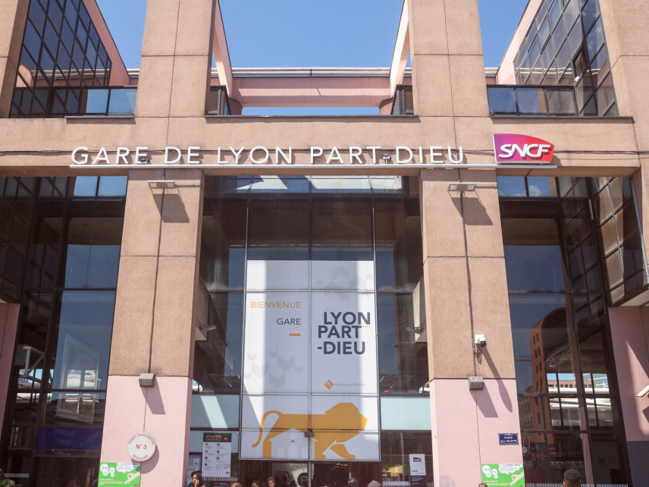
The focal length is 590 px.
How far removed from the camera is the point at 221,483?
15594mm

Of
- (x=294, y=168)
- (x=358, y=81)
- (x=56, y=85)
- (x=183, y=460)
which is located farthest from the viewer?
(x=358, y=81)

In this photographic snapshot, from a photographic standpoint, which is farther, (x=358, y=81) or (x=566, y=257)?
(x=358, y=81)

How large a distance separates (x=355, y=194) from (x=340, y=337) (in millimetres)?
4526

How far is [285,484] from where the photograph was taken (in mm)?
15625

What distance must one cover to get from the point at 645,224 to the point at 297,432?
1054 centimetres

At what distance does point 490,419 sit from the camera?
13633 mm

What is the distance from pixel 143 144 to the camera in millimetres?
15703

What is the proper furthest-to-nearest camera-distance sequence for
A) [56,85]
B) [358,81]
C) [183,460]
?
[358,81]
[56,85]
[183,460]

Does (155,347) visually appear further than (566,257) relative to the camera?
No

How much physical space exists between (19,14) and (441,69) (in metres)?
11.9

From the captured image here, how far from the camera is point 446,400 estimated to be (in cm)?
1369

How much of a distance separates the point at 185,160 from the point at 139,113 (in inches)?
75.6

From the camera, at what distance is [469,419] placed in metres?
13.6

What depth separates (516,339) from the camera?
17.3m

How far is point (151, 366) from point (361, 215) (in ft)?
25.6

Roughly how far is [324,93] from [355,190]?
6.39 m

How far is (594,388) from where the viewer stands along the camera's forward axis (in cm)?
1695

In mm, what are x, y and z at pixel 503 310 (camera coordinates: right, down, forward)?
(4387, 1641, 14438)

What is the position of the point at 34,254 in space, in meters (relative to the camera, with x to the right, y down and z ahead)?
(-8.79, 0.33, 17.89)

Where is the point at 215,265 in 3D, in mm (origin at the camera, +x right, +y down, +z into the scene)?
(-3253, 668, 17641)

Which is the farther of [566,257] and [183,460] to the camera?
[566,257]

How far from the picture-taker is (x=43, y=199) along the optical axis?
18.5 metres
